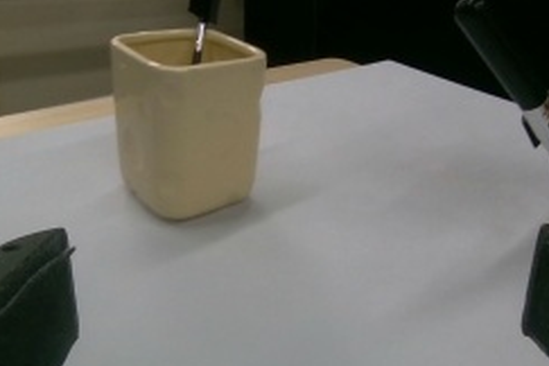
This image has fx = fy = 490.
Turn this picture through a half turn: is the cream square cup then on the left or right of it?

right

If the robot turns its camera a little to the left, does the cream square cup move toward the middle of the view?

yes

